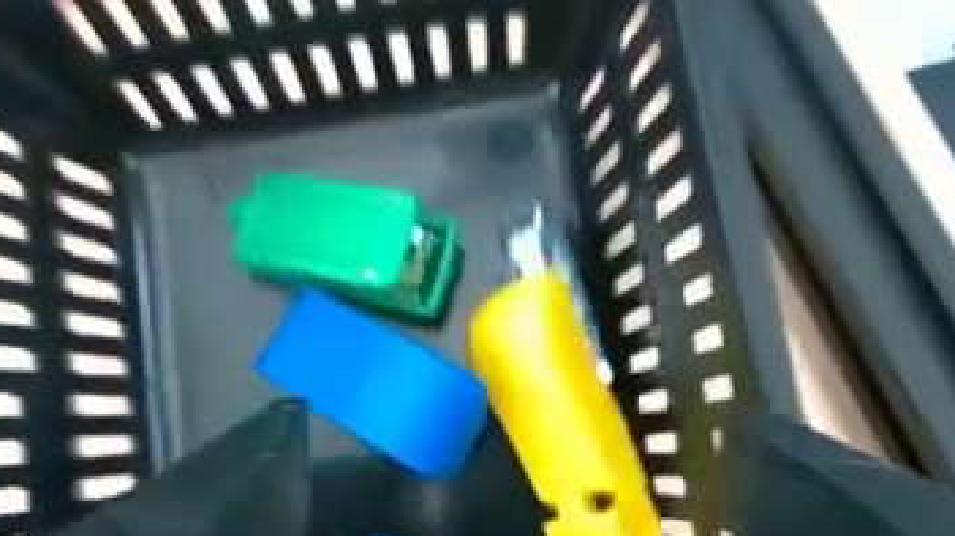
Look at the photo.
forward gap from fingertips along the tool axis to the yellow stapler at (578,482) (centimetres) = 2.8
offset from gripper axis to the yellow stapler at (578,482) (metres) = right 0.012, down 0.024
